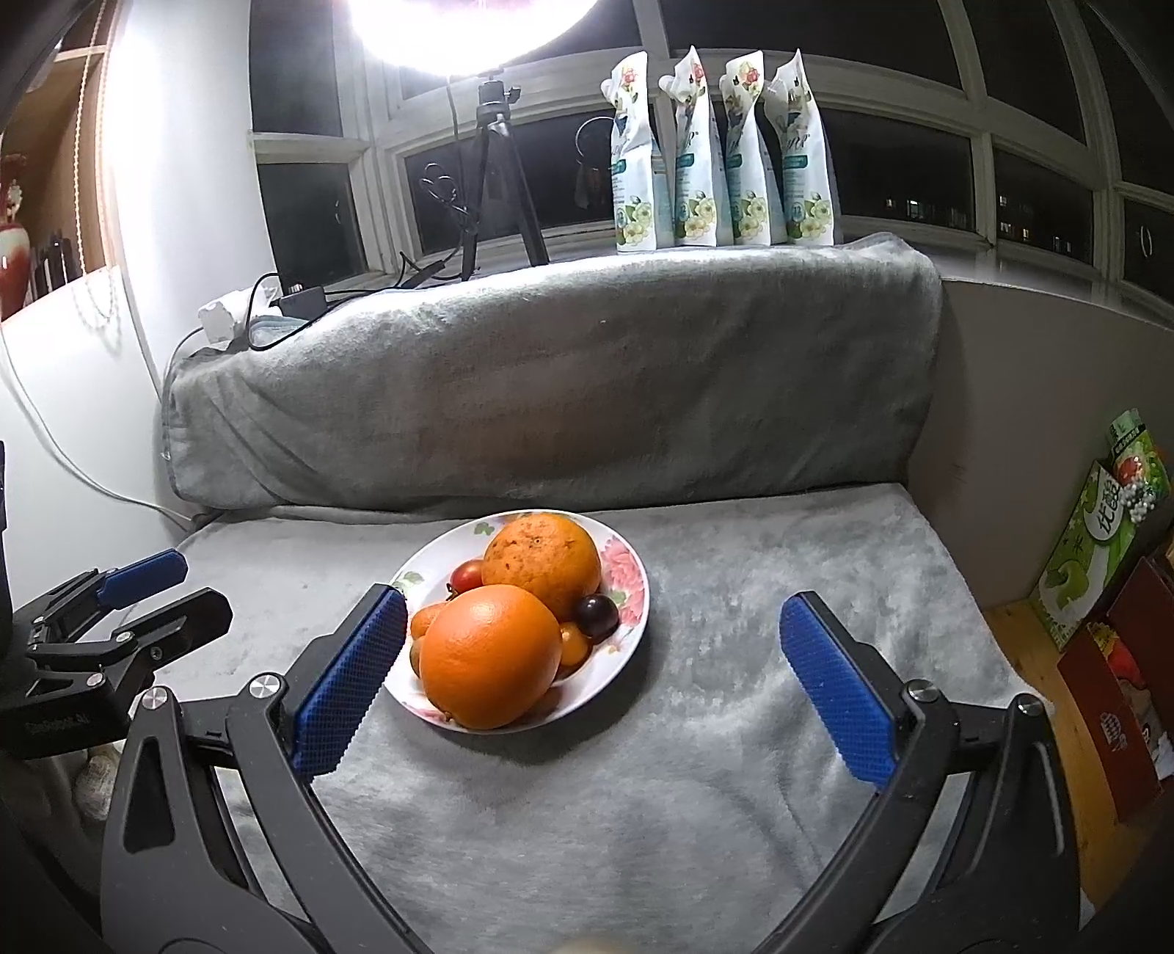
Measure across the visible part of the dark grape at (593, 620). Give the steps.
Real size ≈ 2.6 cm
Endpoints: (582, 632), (613, 600)
Size in the image = √((613 − 582)² + (632 − 600)²) = 45 px
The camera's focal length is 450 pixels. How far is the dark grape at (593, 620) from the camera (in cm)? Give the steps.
Distance from the camera = focal length × real size ÷ size in the image = 450 × 2.6 ÷ 45 = 26.0 cm
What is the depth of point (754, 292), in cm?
27.7
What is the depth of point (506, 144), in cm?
33.0
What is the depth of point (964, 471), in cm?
33.5
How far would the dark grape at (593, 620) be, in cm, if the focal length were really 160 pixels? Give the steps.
Distance from the camera = focal length × real size ÷ size in the image = 160 × 2.6 ÷ 45 = 9.2 cm
